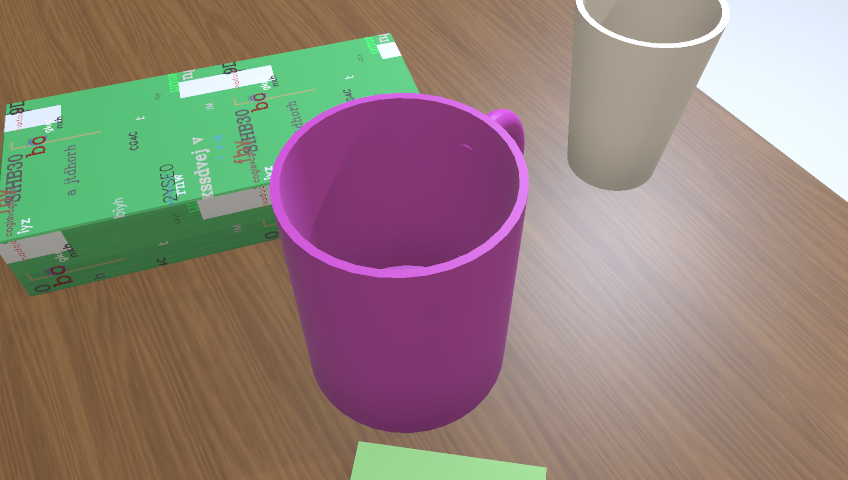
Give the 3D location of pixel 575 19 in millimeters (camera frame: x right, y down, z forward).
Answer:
(67, -97, 321)

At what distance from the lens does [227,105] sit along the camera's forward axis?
358mm

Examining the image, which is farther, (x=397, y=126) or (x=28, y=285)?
(x=28, y=285)

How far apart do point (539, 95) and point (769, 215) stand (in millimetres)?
140

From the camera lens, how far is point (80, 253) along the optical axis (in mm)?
321

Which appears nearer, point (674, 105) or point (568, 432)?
point (568, 432)

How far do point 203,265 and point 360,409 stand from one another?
0.114 meters

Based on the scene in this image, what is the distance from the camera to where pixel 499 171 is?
0.853 ft

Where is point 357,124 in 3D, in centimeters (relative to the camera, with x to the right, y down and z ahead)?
(-2.4, -4.2, 26.7)

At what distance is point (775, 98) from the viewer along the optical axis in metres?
1.573

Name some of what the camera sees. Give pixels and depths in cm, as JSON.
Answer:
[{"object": "cup", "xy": [634, 82], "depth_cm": 31.2}, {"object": "box", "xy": [166, 160], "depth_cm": 33.4}]

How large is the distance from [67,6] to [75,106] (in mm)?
167

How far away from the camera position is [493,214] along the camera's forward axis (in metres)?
0.279

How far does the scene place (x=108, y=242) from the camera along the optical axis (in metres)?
0.321

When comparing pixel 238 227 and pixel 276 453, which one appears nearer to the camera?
pixel 276 453

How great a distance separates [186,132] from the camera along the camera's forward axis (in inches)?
13.61

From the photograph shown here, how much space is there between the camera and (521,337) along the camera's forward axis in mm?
316
